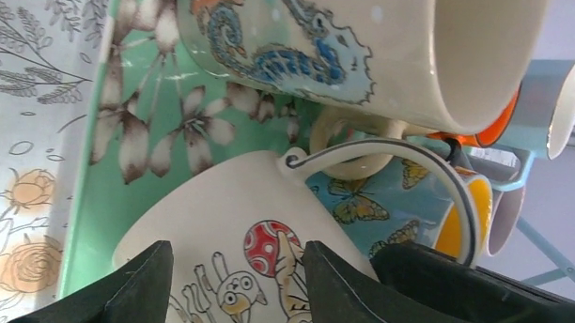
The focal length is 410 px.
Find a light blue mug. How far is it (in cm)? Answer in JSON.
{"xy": [536, 136], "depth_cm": 32.1}
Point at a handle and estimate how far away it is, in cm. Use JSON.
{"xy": [298, 164], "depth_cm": 18.4}
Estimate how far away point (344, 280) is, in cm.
10.1
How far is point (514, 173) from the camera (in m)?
0.346
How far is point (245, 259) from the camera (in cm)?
15.5
